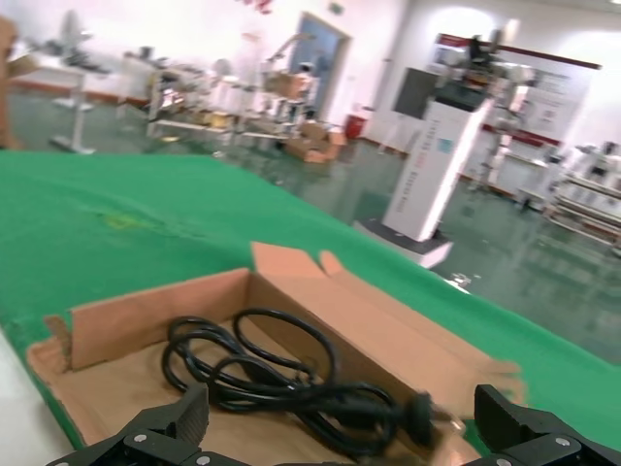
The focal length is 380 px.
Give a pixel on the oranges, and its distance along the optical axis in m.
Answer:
oranges not visible
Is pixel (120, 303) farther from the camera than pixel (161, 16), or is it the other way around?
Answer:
pixel (161, 16)
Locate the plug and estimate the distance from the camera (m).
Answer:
(422, 413), 0.265 m
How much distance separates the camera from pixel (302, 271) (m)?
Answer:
0.502
